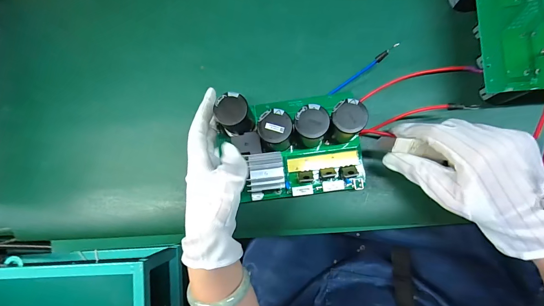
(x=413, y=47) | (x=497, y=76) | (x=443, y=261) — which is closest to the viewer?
(x=497, y=76)

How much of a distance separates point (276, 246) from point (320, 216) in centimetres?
14.1

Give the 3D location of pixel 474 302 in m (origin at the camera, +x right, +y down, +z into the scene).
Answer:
(0.280, 0.206, 0.381)

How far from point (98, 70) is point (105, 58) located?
21 mm

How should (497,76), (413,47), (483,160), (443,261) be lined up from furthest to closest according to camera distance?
(443,261)
(413,47)
(497,76)
(483,160)

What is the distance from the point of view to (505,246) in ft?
0.801

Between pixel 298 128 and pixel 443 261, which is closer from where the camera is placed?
pixel 298 128

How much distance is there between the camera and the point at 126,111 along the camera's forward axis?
1.358ft

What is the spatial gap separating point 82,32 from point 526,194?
0.551 meters

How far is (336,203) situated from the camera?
0.330 m

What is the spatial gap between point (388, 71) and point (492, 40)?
0.336 feet

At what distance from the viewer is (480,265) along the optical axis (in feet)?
1.257

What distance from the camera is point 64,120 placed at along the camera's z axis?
0.417 meters

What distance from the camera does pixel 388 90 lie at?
35.5 cm

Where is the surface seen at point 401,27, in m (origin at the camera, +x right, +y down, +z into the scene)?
(0.157, -0.151, 0.348)

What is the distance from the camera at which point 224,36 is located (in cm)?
37.8

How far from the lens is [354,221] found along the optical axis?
331mm

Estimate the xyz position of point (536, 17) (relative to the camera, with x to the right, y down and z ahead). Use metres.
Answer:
(0.253, -0.129, 0.271)

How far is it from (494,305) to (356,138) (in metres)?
0.311

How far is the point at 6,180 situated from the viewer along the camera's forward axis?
40.7 cm

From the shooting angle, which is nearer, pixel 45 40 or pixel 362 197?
pixel 362 197

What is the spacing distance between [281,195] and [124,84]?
0.908 feet

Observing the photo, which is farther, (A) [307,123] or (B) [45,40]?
(B) [45,40]
